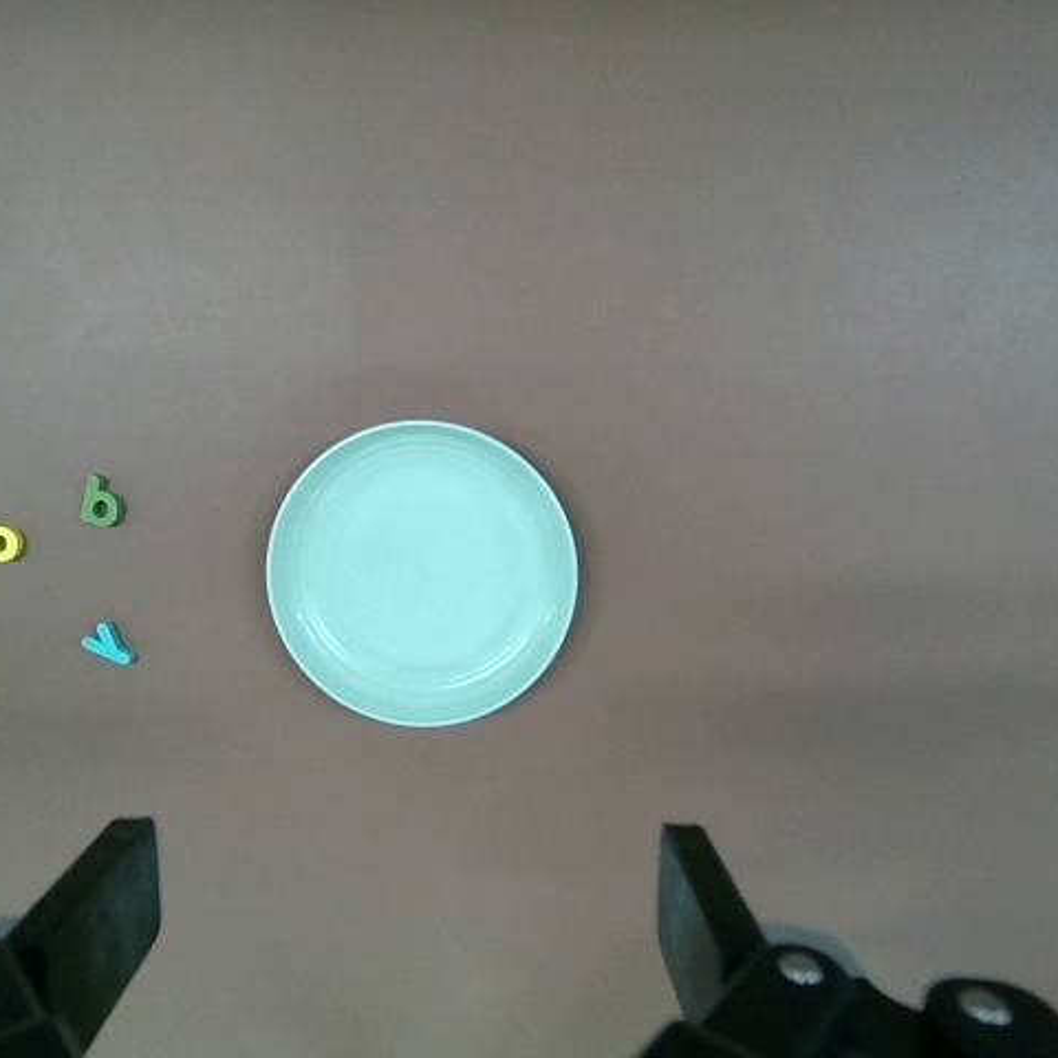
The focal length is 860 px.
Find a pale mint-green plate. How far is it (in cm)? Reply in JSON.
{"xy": [419, 552], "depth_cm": 56.0}
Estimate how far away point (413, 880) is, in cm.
60.0
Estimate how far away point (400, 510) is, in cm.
55.6
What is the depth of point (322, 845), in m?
0.599
